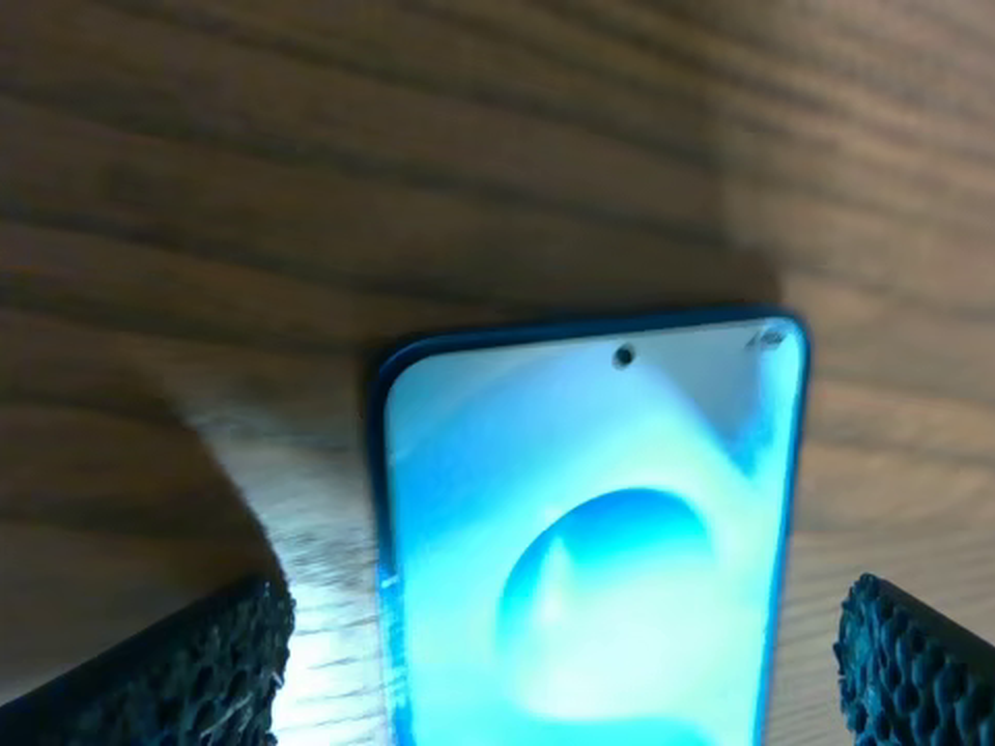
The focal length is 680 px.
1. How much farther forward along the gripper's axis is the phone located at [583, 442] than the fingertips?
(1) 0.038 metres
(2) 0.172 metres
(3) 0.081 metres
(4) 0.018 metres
4
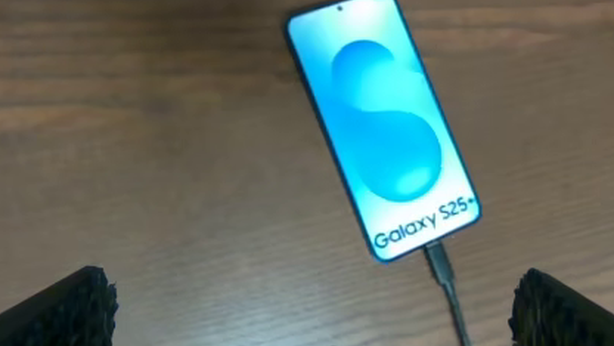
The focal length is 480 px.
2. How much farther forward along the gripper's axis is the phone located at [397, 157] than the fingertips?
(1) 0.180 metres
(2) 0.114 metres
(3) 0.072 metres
1
